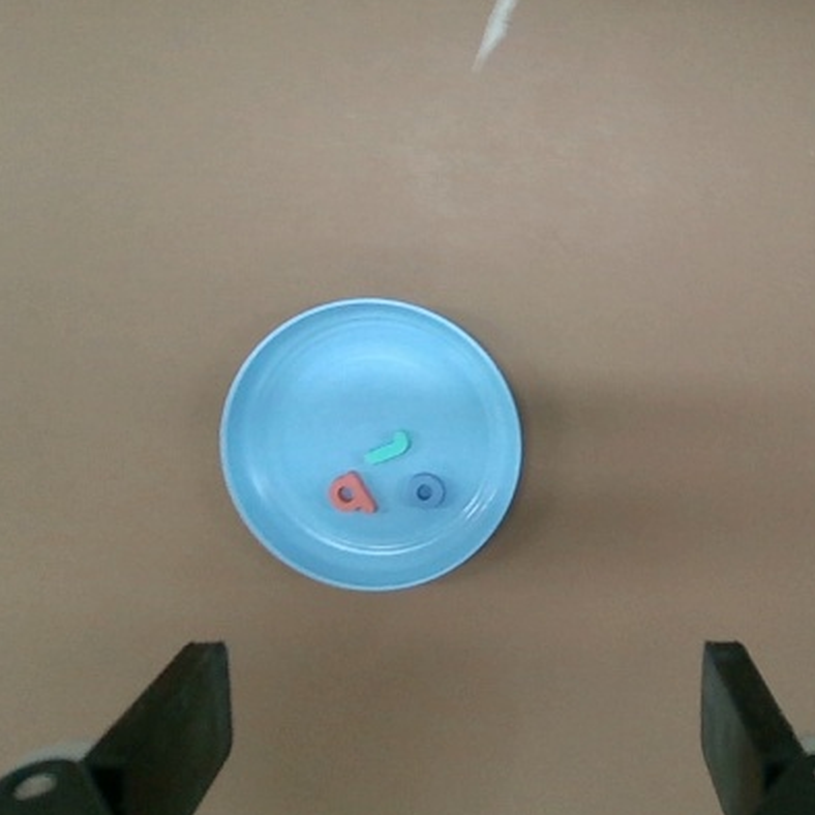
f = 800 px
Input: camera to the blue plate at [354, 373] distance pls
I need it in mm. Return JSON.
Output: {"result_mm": 544}
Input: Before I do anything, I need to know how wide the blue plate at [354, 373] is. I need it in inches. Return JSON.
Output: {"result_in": 7.8}
